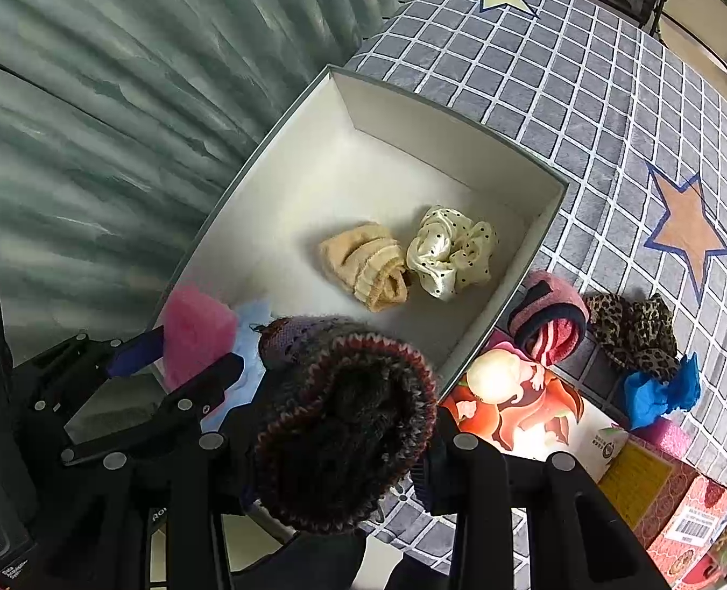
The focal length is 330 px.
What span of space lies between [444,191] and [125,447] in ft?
0.966

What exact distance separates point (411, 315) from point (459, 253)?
0.072 m

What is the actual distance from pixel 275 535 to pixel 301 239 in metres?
0.864

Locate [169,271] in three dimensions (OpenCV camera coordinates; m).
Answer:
(-0.460, -0.056, 0.692)

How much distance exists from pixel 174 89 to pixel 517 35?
1.931 ft

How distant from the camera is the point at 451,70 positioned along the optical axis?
294 millimetres

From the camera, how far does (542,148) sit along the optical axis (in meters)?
0.269

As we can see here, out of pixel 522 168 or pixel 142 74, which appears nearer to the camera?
pixel 522 168

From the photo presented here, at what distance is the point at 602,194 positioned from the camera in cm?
25.1

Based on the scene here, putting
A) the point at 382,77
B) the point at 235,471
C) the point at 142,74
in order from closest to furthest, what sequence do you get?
the point at 235,471 < the point at 382,77 < the point at 142,74

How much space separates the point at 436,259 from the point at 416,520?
23.3 centimetres

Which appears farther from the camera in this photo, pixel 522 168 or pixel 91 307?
pixel 91 307

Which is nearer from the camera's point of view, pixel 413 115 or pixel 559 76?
pixel 413 115

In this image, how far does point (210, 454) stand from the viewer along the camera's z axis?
7.3 cm

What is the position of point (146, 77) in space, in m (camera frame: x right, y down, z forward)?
(-0.381, -0.393, 0.403)

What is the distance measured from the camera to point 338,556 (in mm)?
353

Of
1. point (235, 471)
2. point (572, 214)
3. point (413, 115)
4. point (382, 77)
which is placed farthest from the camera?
point (382, 77)

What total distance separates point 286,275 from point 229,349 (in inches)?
6.11

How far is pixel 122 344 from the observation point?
147 millimetres

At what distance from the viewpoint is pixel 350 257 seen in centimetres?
24.6

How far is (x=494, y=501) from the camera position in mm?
61

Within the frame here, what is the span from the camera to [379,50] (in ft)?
1.022

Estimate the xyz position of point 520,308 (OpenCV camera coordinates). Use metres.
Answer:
(0.121, 0.010, 0.236)
